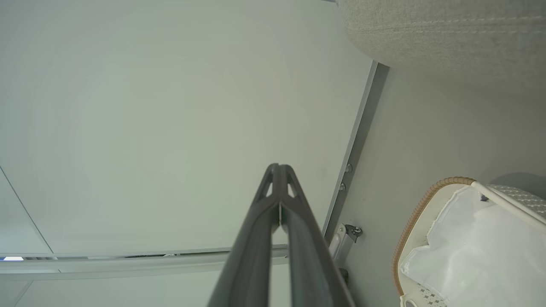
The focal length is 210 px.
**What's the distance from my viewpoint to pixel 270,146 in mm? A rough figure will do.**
~731 mm.

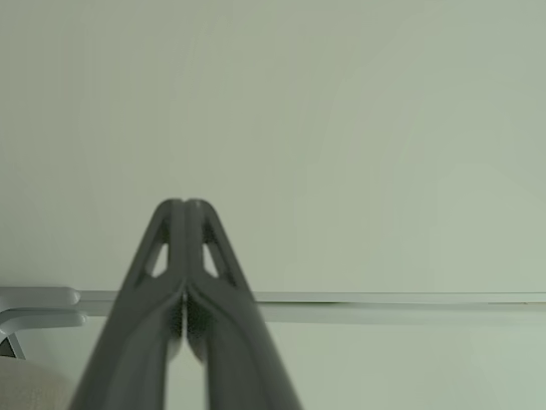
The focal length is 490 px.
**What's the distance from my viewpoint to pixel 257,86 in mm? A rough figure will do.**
~637 mm.

